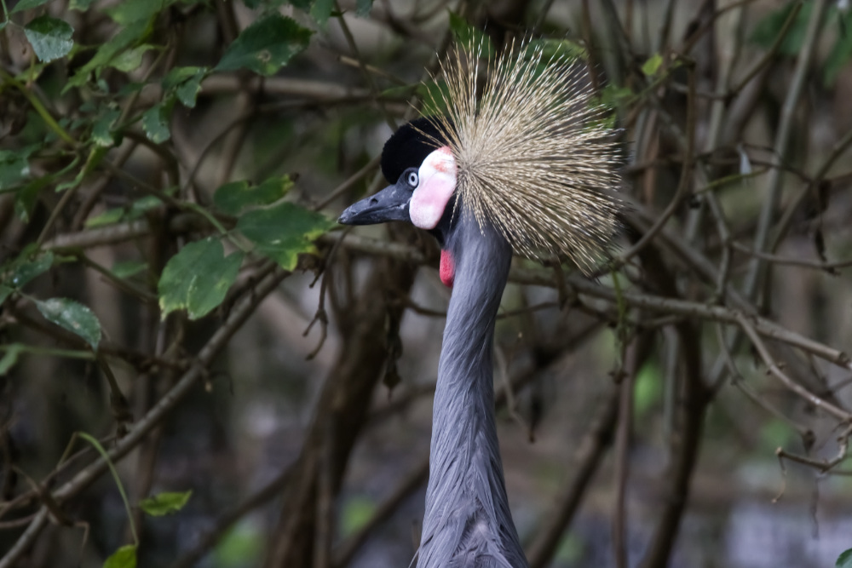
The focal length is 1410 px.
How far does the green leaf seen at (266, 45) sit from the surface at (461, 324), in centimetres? 25
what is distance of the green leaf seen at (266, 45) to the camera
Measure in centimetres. 102
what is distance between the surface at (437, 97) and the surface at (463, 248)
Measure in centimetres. 13
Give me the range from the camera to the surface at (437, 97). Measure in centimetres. 105
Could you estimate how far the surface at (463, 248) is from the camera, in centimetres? 99
